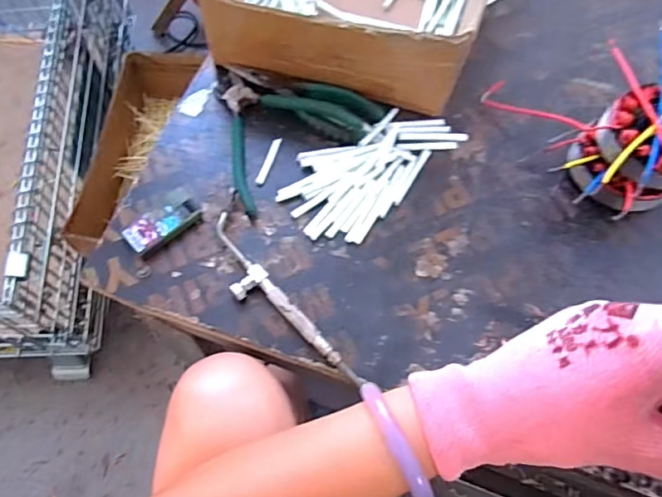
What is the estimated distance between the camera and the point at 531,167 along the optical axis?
0.487 meters

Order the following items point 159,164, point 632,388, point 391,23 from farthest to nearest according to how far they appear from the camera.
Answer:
point 391,23, point 159,164, point 632,388

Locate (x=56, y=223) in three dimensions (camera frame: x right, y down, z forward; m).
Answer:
(-0.426, -0.039, 0.746)

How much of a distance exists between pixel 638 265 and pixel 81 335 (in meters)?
0.775

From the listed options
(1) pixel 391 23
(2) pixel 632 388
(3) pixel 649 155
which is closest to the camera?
(2) pixel 632 388

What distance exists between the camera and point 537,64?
544 millimetres

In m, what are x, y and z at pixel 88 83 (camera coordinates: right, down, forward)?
(-0.435, -0.292, 0.893)

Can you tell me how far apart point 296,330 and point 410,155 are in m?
0.195

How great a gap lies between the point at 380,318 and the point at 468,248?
0.100 meters

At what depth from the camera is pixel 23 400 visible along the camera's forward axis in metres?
0.890

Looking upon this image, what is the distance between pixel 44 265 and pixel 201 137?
35.7 cm

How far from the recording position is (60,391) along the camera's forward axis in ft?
2.940

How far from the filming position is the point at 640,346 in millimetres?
210

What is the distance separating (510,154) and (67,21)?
0.759 m

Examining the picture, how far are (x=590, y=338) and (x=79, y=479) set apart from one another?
93.2 cm

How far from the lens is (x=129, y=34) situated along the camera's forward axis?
43.78 inches

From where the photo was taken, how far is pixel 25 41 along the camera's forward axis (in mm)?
1104

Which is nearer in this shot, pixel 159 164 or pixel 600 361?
pixel 600 361

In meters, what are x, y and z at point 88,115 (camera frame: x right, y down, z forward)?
(-0.428, -0.232, 0.874)

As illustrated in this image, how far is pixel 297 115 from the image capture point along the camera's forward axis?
0.488 m

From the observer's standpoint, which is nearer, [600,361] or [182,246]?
[600,361]

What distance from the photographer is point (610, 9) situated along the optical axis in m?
0.581

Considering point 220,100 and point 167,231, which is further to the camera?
point 220,100
